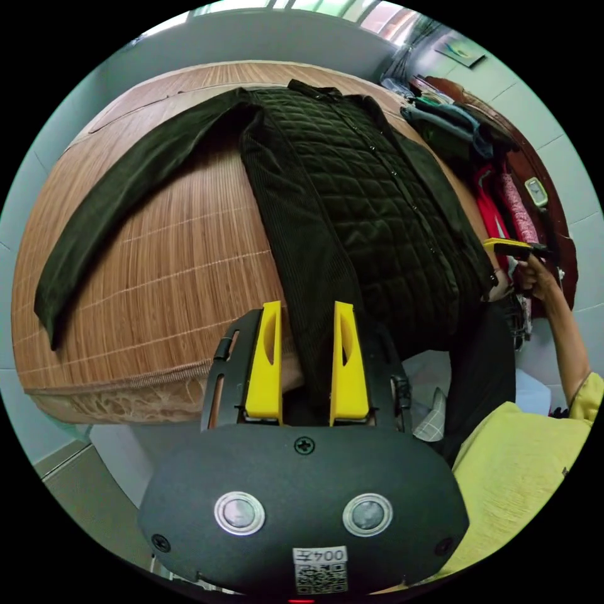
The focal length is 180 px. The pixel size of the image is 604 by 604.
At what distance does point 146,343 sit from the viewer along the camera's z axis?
0.458ft

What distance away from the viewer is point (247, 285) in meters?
0.177

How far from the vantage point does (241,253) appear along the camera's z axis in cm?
18.1

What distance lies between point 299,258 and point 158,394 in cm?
21.7

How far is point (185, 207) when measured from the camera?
0.566 ft

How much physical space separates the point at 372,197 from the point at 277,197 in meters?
0.152

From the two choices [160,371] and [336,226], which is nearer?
[160,371]

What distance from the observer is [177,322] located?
15.3 centimetres

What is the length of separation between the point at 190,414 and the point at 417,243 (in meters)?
0.412

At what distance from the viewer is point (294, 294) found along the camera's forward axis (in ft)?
0.576

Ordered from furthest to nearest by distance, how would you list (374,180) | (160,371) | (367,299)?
(374,180) > (367,299) > (160,371)

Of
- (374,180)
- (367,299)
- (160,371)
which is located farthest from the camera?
(374,180)

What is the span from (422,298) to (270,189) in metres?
0.260

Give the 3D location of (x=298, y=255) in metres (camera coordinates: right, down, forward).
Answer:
(-0.005, -0.055, 0.184)

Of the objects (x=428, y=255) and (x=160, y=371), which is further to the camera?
(x=428, y=255)

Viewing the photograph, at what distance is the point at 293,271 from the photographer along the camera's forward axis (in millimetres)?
179

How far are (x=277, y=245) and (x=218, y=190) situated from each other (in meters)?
0.120

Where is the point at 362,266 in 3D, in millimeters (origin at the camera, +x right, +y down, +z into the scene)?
(72, -50, 206)

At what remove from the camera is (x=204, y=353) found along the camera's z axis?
0.156 m

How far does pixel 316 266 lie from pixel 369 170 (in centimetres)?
23.5

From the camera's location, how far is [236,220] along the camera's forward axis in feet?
0.609

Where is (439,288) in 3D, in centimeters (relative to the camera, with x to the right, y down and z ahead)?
(23.0, -3.2, 24.6)

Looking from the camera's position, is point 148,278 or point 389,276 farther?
point 389,276
